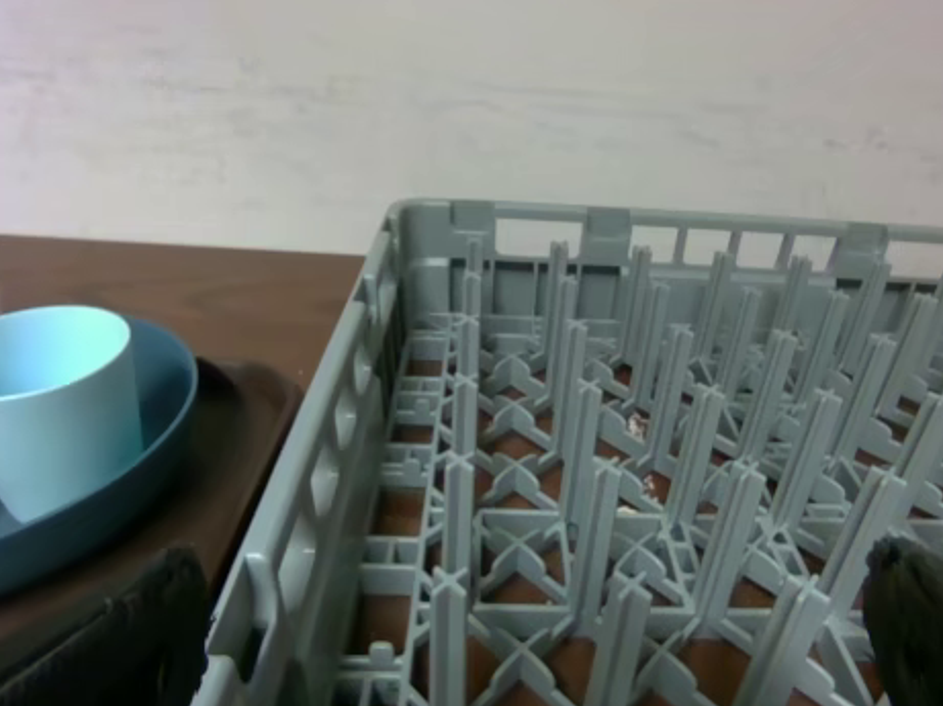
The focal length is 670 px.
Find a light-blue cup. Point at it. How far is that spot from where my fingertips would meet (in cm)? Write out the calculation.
Where the fingertips would meet: at (520, 601), depth ≈ 9.5 cm
Light-blue cup: at (21, 367), depth ≈ 30.4 cm
Forward = object depth − fingertip depth = 30.4 − 9.5 = 20.9 cm
Right of the fingertips ≈ -23.1 cm
Down from the fingertips ≈ -3.0 cm
Straight-line distance = √(forward² + right² + down²) = √(20.9² + (-23.1)² + (-3.0)²) = 31.3 cm
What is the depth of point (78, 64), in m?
0.530
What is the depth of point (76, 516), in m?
0.275
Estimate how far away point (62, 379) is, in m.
0.308
